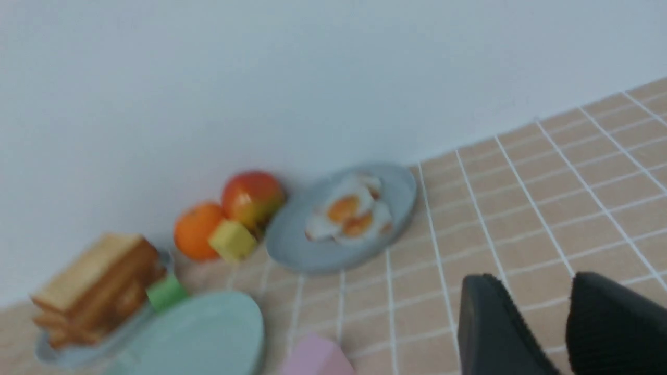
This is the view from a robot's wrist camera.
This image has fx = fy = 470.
distance camera the spot at (190, 60)
[cm] Reply in plain English. -> It's about 55.2 cm away.
distance camera the spot at (431, 251)
[cm] Reply in plain English. -> It's about 44.3 cm away.
distance camera the spot at (587, 29)
[cm] Reply in plain English. -> It's about 50.8 cm away.
distance camera the spot at (428, 158)
[cm] Reply in plain English. -> It's about 59.1 cm away.
distance camera the spot at (257, 149)
[cm] Reply in plain English. -> It's about 61.0 cm away.
